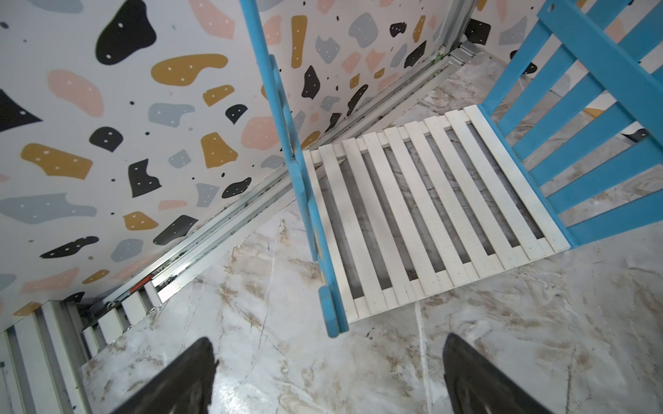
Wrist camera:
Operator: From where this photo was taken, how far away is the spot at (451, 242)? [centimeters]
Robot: 26.1 cm
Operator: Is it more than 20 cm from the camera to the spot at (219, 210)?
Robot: yes
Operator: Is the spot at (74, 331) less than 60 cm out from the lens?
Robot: yes
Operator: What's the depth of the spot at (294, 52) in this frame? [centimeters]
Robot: 26.6 cm
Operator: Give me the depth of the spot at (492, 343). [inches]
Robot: 9.3 in
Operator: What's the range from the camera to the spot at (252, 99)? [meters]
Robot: 0.270 m
